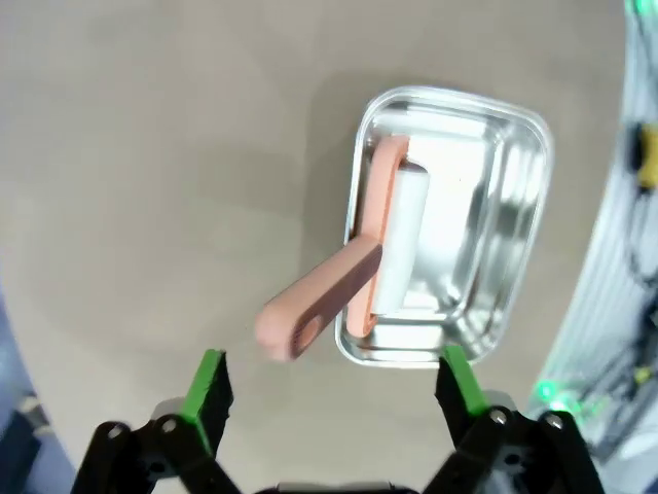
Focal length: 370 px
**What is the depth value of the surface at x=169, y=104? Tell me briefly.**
The camera is separated from the surface at x=169, y=104 by 0.239 metres.

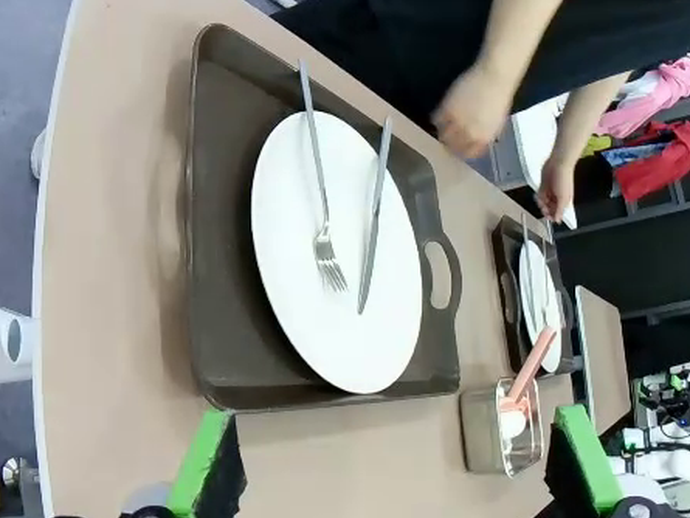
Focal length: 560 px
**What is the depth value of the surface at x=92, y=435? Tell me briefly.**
The camera is separated from the surface at x=92, y=435 by 0.285 metres.

